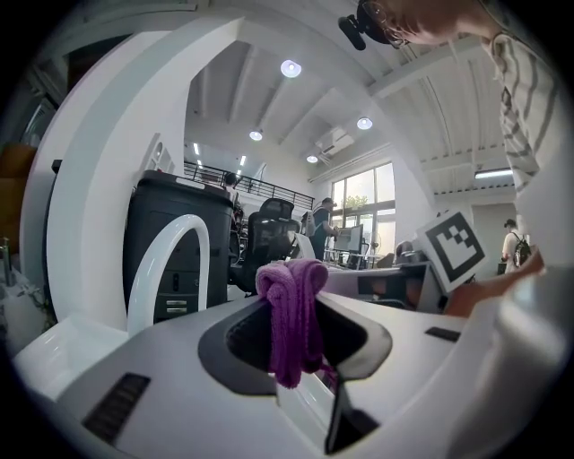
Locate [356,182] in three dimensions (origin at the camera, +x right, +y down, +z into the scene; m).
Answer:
(3.021, -2.073, 5.545)

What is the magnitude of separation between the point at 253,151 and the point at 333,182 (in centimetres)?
418.5

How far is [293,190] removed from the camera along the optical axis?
22.777 feet

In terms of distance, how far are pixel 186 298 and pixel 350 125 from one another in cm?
640.1

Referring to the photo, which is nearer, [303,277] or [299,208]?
[303,277]

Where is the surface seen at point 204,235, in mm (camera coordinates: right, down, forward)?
(-118, 10, 170)

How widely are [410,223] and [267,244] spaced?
14.853 ft

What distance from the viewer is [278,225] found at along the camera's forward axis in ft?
3.556

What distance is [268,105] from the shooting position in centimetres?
415.0

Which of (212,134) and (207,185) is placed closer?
(207,185)

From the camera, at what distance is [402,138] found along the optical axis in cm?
137.7

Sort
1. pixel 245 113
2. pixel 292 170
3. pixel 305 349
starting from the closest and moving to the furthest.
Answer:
pixel 305 349 → pixel 245 113 → pixel 292 170

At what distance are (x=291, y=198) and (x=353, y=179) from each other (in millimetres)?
3201

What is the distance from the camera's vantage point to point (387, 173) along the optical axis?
13.955 ft

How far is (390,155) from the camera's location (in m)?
3.955

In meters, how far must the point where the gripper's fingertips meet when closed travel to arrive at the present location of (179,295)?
0.709

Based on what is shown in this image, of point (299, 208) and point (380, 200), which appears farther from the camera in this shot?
point (299, 208)

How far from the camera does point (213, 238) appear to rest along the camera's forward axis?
2.094 ft

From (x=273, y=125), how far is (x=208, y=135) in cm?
281.0

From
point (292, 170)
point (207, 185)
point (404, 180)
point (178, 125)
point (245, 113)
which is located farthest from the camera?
point (292, 170)

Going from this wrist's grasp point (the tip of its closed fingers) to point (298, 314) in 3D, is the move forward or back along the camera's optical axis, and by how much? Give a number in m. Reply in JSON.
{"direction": "back", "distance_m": 0.024}

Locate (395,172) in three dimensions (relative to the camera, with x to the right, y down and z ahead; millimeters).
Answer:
(3748, -1969, 3832)

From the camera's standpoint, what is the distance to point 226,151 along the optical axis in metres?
5.181

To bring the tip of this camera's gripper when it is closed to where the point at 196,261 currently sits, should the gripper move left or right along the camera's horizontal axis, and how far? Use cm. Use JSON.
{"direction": "left", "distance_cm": 45.5}

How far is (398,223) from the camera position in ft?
12.124

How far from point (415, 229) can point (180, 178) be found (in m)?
5.060

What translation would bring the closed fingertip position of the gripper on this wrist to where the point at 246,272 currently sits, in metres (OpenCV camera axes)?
(-0.350, 0.295, 0.916)
